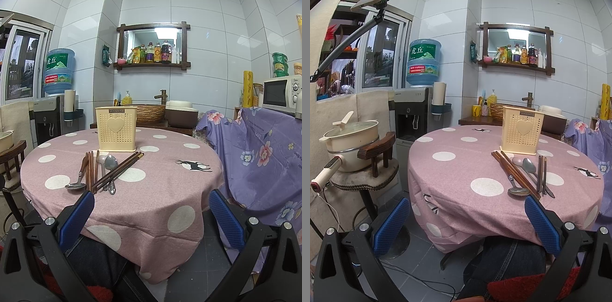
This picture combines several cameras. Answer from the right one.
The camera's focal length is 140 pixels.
dist the wooden-handled spoon seen at (514,186) to the cream pot seen at (353,139), in mm?

561 mm

Please estimate how far point (471,116) lies from the cream perforated utensil holder seen at (521,133). (in mm)

905 mm

Kindly provide the distance between the round pink polka-dot table seen at (462,163) and point (578,94). (in mm)

1453 mm

Could you estimate how much farther the cream perforated utensil holder seen at (521,133) is from the camera than the wooden-handled spoon seen at (514,186), in mm?

157 mm

Can you tell how far the round pink polka-dot table seen at (462,163) is from the camera, in mm?

395 mm

Give me the depth of point (431,74). (in mm)

951 mm

